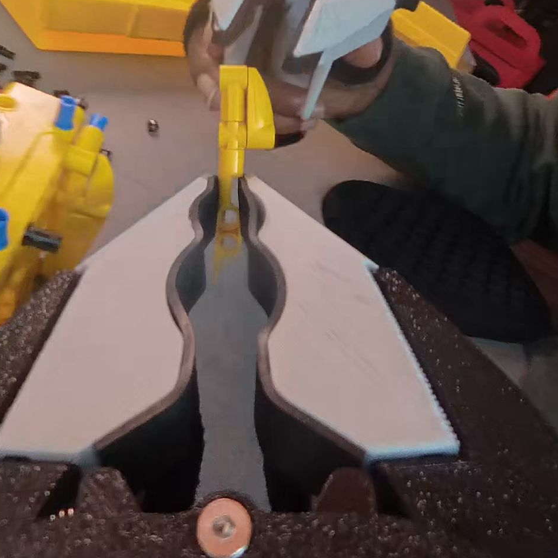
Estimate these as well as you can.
If you stretched a string from the spot at pixel (x=98, y=30) straight to the spot at pixel (x=221, y=447), how long would it be (m)?
0.280
So how far is the spot at pixel (x=331, y=137) from the spot at pixel (x=286, y=287) (m)?
0.376
Along the viewing direction, how far away is the spot at pixel (x=98, y=30) (m)?
0.302
